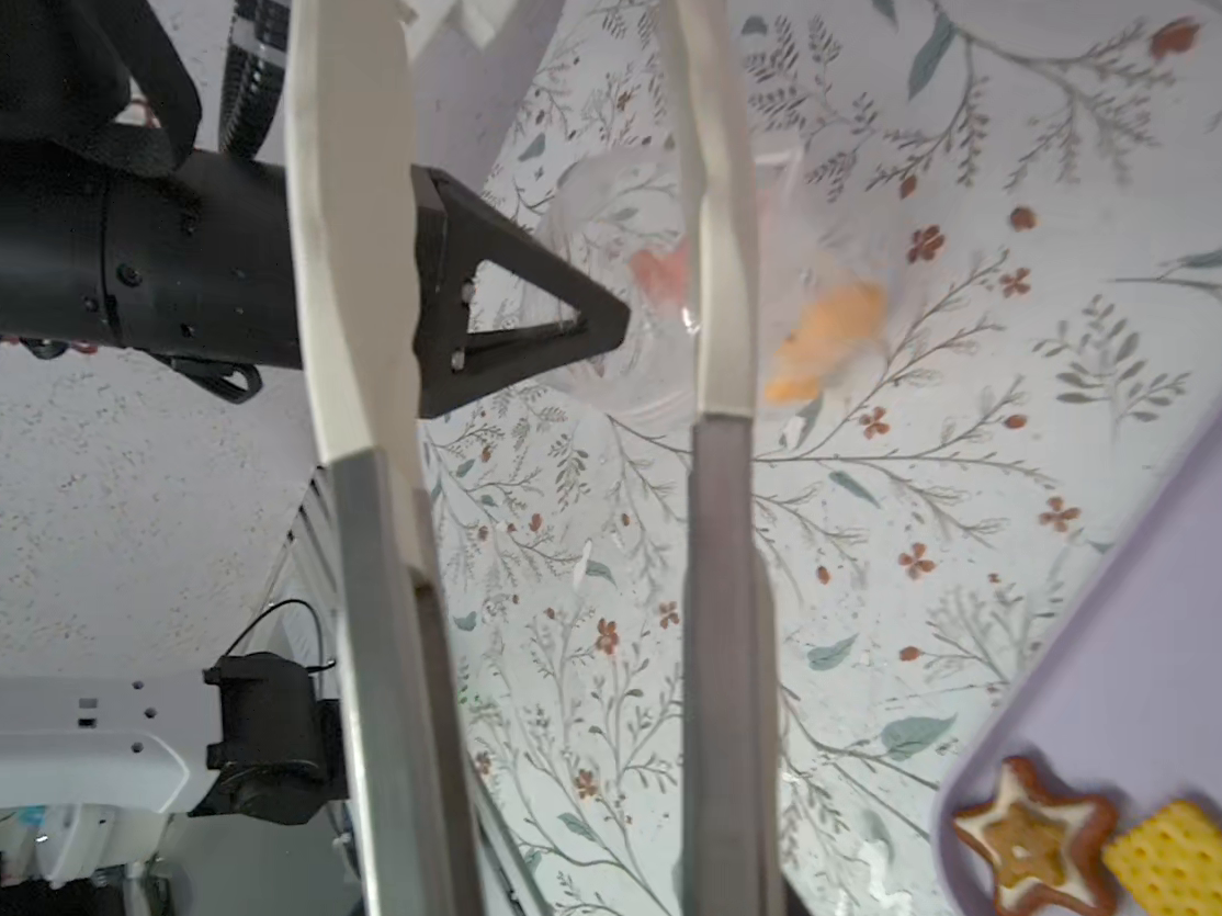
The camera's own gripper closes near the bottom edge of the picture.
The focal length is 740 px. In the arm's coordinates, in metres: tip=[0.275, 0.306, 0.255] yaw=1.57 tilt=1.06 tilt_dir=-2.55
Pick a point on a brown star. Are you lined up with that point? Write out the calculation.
Brown star: pixel (1036, 855)
Going straight down, the gripper lands at: (1062, 832)
Offset right in the picture ≈ -0.009 m
Offset up in the picture ≈ -0.007 m
Picture right, in the arm's axes = (cos(yaw), sin(yaw)) = (cos(1.57), sin(1.57)) = (0.001, 1.000)
Picture up, in the arm's axes = (-sin(yaw), cos(yaw)) = (-1.000, 0.001)
Move = offset right × picture right + offset up × picture up = -0.009 × (0.001, 1.000) + (-0.007) × (-1.000, 0.001) = (0.007, -0.009) m
Target = tip + move = (0.275, 0.306) + (0.007, -0.009) = (0.282, 0.297) m
Distance to move = √(0.007² + (-0.009)²) = 0.011 m
Lined up (within 0.02 m)? 0.011 < 0.02, so yes
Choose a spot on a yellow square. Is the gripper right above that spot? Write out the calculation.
Yellow square: pixel (1211, 904)
Going straight down, the gripper lands at: (1062, 832)
Offset right in the picture ≈ 0.034 m
Offset up in the picture ≈ -0.017 m
Picture right, in the arm's axes = (cos(yaw), sin(yaw)) = (cos(1.57), sin(1.57)) = (0.001, 1.000)
Picture up, in the arm's axes = (-sin(yaw), cos(yaw)) = (-1.000, 0.001)
Move = offset right × picture right + offset up × picture up = 0.034 × (0.001, 1.000) + (-0.017) × (-1.000, 0.001) = (0.017, 0.034) m
Target = tip + move = (0.275, 0.306) + (0.017, 0.034) = (0.292, 0.340) m
Distance to move = √(0.017² + 0.034²) = 0.038 m
Lined up (within 0.02 m)? 0.038 ≥ 0.02, so no
